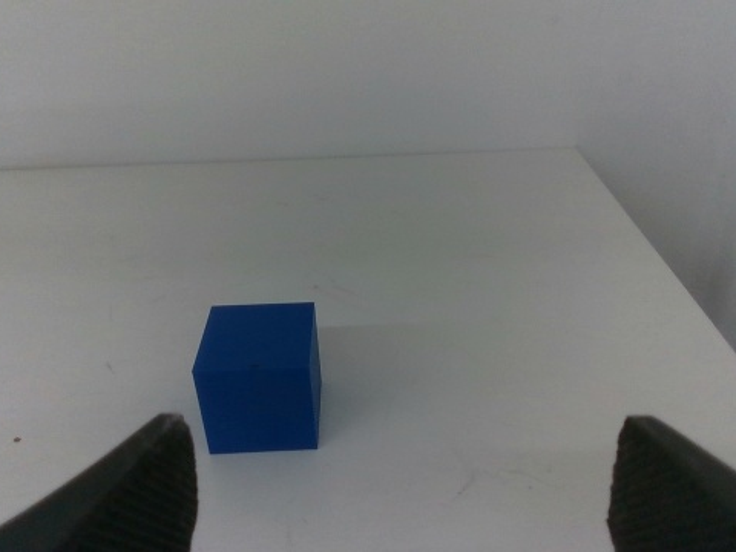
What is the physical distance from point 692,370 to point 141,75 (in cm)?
48.0

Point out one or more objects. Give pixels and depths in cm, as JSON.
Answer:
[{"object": "blue cube", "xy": [258, 376], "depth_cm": 29.6}]

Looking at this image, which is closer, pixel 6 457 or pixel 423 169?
pixel 6 457

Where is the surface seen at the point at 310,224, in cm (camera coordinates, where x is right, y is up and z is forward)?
(-4.3, 3.9, 51.9)

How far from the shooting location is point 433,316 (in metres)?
0.413

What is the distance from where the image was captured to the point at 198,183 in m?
0.591

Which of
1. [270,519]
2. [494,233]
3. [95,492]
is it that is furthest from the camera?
[494,233]

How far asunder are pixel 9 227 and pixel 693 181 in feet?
1.951

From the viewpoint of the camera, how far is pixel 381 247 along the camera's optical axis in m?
0.486

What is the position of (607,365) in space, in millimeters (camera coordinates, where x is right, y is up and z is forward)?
(127, -47, 369)

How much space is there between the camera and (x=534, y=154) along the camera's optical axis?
0.631m

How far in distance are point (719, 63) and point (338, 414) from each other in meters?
0.481

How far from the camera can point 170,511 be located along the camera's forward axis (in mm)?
104

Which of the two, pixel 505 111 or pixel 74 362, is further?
pixel 505 111

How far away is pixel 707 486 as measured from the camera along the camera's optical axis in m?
0.091

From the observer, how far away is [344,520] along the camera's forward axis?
0.287 m

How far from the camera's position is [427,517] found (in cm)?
28.7

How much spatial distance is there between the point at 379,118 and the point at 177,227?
0.683 ft
